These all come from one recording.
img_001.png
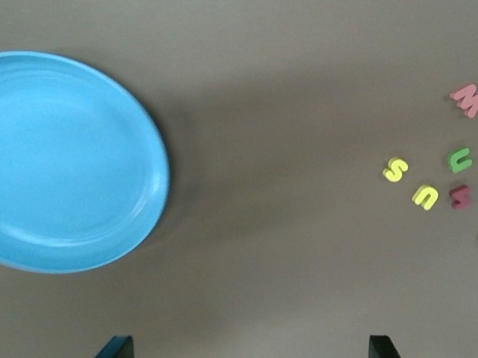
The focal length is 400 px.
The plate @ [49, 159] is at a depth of 0.368 m.
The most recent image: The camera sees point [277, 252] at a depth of 0.432 m.
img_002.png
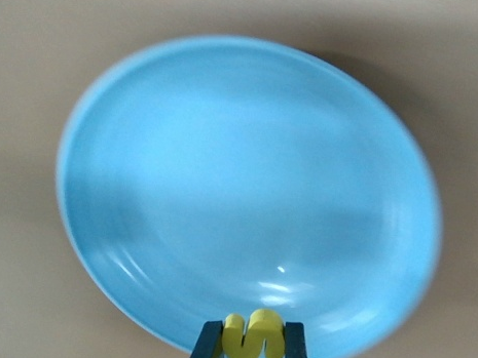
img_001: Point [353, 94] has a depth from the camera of 0.381 m.
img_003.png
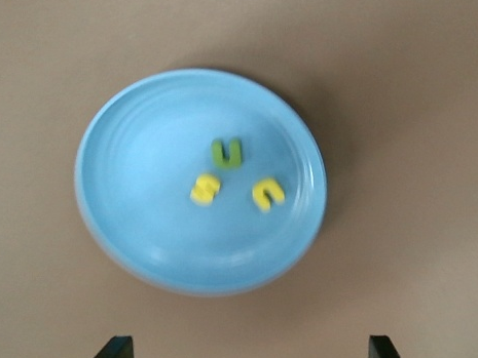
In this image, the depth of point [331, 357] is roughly 0.424 m.
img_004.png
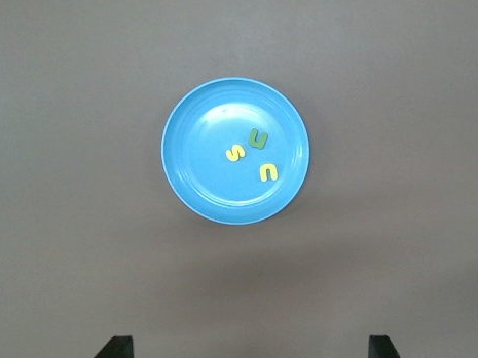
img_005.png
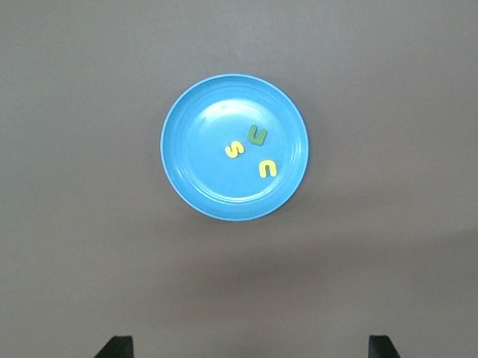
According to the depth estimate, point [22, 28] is 0.555 m from the camera.
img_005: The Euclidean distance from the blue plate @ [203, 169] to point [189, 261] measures 0.139 m.
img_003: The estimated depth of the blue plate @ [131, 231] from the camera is 0.352 m.
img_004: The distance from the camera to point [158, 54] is 0.547 m.
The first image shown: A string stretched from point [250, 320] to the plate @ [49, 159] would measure 0.271 m.
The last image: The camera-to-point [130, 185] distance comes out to 0.580 m.
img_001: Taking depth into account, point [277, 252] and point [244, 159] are 0.114 m apart.
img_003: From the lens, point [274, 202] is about 0.341 m away.
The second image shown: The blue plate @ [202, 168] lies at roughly 0.215 m from the camera.
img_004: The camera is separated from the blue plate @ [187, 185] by 0.557 m.
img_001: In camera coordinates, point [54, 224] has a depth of 0.387 m.
